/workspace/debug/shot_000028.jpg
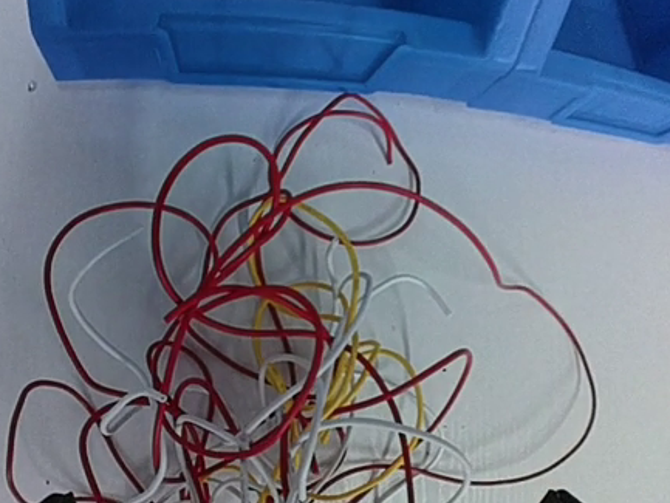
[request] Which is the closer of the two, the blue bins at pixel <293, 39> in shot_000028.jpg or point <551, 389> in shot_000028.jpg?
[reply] blue bins at pixel <293, 39> in shot_000028.jpg
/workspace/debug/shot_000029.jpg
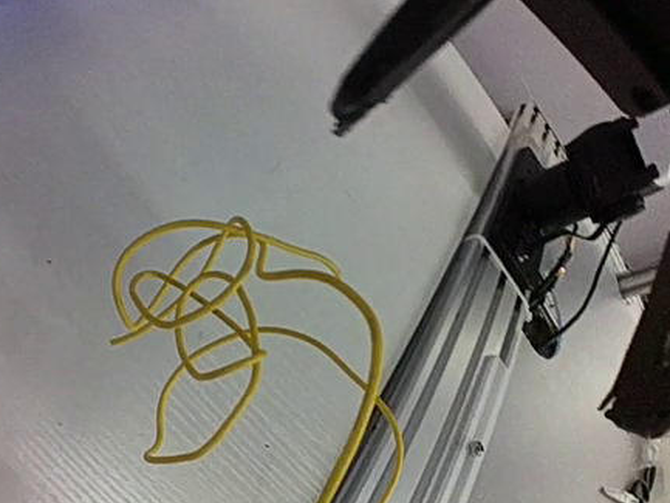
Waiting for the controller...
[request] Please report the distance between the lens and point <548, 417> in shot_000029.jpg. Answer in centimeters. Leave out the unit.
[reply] 43.8
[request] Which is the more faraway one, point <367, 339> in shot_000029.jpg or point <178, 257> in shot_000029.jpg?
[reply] point <367, 339> in shot_000029.jpg
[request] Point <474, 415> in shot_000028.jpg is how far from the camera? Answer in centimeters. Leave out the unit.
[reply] 20.0
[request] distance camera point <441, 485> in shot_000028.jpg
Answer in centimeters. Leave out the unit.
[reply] 19.2
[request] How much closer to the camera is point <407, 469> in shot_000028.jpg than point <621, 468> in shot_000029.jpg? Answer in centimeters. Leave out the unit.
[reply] 34.7
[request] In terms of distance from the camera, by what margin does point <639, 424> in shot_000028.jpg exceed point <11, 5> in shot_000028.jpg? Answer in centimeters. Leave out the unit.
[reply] 4.6
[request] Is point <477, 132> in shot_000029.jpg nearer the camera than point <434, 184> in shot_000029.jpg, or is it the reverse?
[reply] point <434, 184> in shot_000029.jpg
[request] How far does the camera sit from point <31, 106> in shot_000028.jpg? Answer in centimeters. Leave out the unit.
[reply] 17.4
